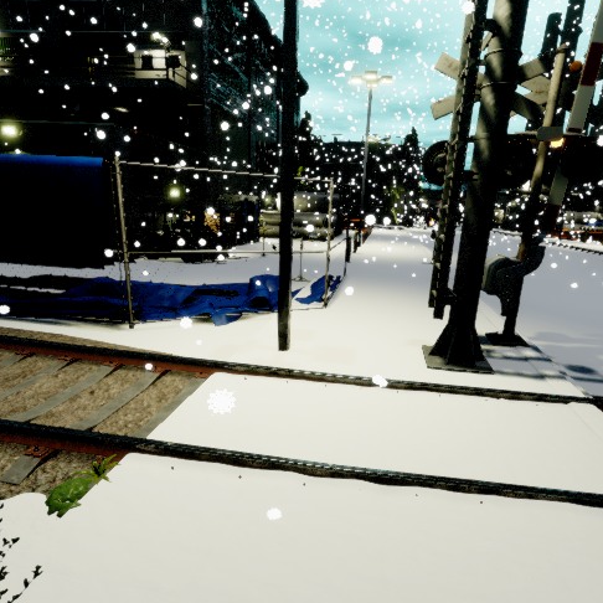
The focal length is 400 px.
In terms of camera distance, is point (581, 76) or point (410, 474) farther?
point (581, 76)

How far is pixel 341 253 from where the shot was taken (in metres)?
21.8

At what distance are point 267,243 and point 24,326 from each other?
765 inches

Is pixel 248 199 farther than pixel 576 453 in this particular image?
Yes

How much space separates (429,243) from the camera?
3502 centimetres

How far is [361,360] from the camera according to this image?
653 centimetres

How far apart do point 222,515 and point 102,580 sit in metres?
0.88

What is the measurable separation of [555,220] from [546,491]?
18.2 feet

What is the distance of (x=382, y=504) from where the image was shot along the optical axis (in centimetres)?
328

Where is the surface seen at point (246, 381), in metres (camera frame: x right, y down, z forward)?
(-0.77, 1.15, 5.63)

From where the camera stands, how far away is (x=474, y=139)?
5865 millimetres

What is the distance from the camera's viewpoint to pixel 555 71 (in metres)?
6.63

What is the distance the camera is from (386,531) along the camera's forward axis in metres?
2.98

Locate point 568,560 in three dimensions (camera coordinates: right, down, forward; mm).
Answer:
(1995, 1932, 2718)

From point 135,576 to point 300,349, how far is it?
4579 mm

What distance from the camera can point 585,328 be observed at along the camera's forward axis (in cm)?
996

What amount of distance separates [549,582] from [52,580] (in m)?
3.34

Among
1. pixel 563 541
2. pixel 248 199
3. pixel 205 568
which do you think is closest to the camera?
pixel 205 568

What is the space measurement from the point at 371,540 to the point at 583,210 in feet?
261

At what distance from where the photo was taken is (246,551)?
2.81 m

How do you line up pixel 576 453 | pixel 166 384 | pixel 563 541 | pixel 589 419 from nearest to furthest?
pixel 563 541
pixel 576 453
pixel 589 419
pixel 166 384

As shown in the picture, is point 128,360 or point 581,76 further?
point 581,76

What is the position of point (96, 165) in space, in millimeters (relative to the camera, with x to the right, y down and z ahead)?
(-3598, -2367, 7444)
